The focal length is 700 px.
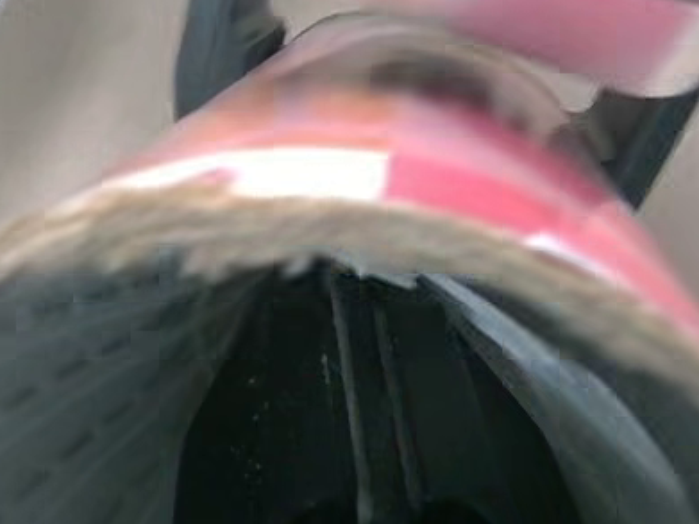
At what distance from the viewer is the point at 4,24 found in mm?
185

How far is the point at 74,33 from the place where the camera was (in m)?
0.187

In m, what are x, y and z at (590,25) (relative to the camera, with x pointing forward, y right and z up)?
(0.066, 0.022, 0.022)

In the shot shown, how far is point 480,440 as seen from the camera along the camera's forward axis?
0.060 meters

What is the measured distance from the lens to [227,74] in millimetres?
101

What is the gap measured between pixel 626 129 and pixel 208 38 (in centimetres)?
6.1

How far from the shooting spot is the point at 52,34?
18.6cm

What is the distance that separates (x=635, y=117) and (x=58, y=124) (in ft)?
0.478

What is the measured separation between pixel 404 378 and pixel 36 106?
0.521 feet

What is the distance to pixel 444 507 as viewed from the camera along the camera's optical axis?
0.184 ft

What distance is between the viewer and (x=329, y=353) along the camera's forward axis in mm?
63

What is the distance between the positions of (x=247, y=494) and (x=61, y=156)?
0.150m

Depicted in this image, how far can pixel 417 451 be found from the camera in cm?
5.8

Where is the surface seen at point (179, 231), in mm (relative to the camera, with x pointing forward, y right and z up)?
(48, -12, 2)

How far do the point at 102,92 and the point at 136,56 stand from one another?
0.56 inches

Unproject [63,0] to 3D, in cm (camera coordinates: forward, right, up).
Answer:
(18.9, -8.2, 7.5)

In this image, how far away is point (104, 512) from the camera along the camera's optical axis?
0.064m

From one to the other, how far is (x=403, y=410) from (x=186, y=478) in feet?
0.061
